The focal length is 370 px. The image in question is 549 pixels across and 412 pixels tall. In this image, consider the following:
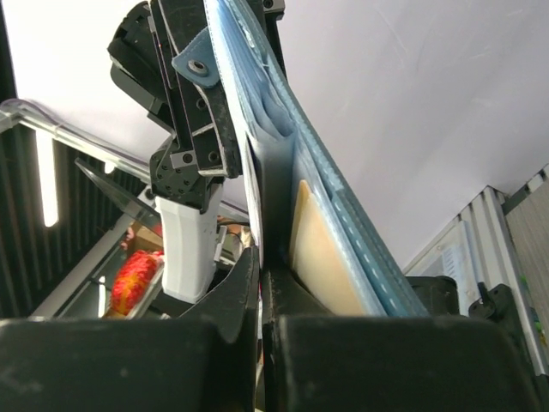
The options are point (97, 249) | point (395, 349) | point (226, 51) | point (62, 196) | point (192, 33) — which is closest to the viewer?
point (395, 349)

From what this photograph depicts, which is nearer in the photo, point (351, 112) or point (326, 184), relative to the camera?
point (326, 184)

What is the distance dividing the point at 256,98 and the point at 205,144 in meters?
0.124

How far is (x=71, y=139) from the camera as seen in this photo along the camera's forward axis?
796 mm

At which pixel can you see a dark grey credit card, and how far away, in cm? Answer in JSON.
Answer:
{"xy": [275, 206], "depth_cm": 10.5}

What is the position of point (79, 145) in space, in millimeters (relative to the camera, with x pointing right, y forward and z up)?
(-427, 802, 133)

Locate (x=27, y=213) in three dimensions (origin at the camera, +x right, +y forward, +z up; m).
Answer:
(-2.103, 3.088, -0.061)

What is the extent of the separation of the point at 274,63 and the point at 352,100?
0.561 m

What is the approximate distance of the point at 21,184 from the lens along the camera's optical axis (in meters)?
2.884

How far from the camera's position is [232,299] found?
8.9 cm

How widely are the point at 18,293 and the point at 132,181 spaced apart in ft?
11.318

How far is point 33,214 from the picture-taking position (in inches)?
124.70

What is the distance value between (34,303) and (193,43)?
4416 millimetres

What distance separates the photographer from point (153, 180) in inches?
13.63

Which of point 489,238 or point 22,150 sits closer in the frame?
point 489,238

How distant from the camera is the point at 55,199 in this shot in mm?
3296

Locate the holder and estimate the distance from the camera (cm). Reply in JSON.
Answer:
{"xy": [320, 154], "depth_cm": 7.7}

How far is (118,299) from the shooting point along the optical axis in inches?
147.54

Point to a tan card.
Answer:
(322, 257)

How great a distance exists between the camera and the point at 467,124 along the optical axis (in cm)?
58.9
